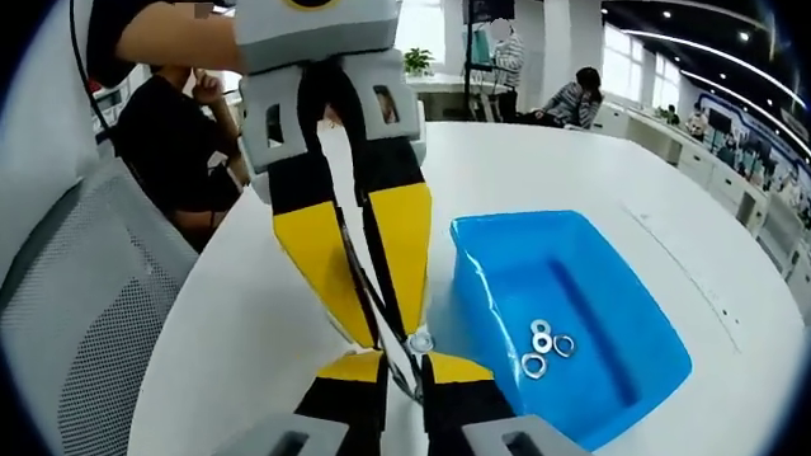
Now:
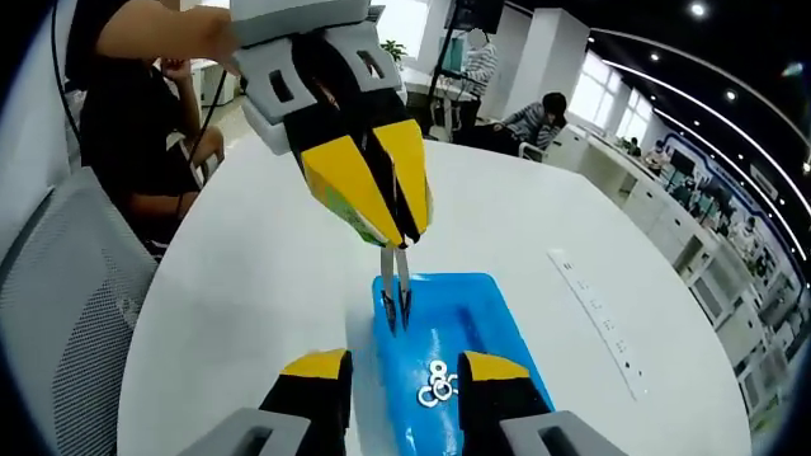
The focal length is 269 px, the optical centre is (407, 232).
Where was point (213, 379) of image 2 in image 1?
[255, 369]
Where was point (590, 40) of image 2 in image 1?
[604, 11]
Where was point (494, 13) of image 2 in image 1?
[507, 0]
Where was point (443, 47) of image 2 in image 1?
[468, 42]
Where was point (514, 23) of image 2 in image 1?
[528, 10]
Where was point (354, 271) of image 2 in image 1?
hidden
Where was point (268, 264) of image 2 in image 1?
hidden
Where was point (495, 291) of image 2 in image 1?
[591, 230]
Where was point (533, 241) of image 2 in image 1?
[605, 197]
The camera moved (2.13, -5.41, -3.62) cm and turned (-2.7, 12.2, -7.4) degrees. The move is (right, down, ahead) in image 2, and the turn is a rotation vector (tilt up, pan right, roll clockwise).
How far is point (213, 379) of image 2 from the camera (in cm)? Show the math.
Same point in image 1: (255, 369)
Lens distortion: too large to triangulate
Depth ≈ 16.0 cm
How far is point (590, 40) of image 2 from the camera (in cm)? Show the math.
Same point in image 1: (604, 11)
Lens distortion: too large to triangulate
Depth ≈ 304.8 cm
